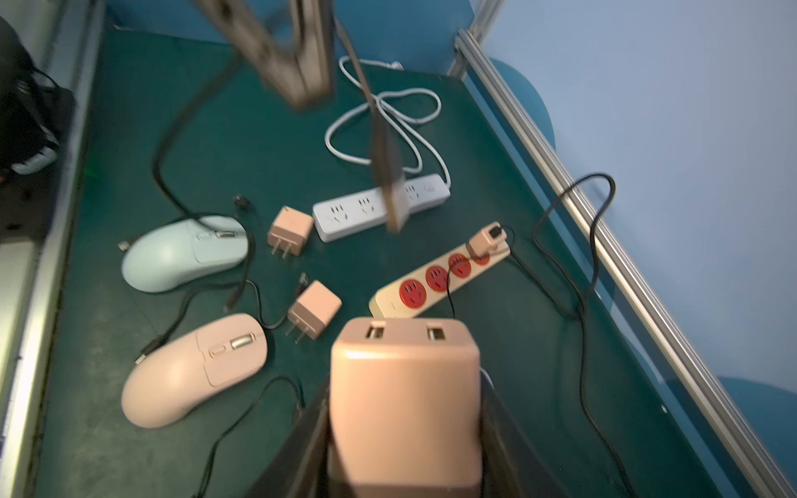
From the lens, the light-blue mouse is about 11.3 inches away.
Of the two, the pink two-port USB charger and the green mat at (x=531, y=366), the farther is the green mat.
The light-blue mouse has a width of 2.5 inches.
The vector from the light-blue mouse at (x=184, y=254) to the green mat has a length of 18.3 inches.
